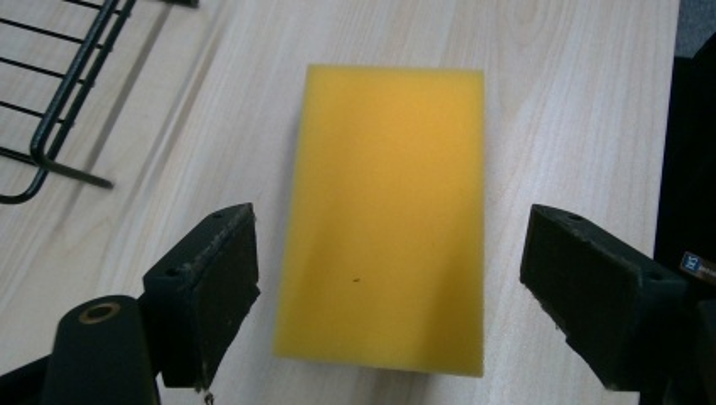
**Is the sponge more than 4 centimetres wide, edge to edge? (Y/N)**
Y

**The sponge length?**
approximately 11.0 centimetres

